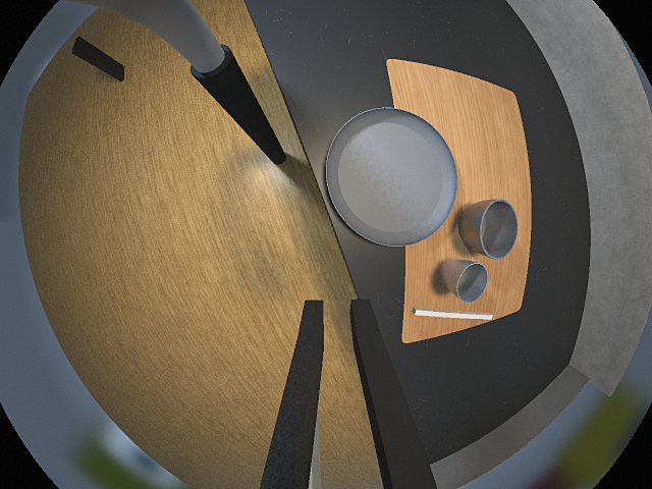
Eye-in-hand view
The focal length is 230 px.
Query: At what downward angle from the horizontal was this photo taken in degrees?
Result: 80
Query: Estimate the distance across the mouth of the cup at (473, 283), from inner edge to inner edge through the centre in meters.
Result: 0.07
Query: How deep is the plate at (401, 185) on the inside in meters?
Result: 0.02
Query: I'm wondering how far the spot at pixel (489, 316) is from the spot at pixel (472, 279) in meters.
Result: 0.16
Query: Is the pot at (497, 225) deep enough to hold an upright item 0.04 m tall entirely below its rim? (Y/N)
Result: Y.
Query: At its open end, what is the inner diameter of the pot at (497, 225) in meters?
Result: 0.10
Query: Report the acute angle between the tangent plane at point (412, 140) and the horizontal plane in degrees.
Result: 0
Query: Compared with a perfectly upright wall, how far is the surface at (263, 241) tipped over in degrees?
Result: 90
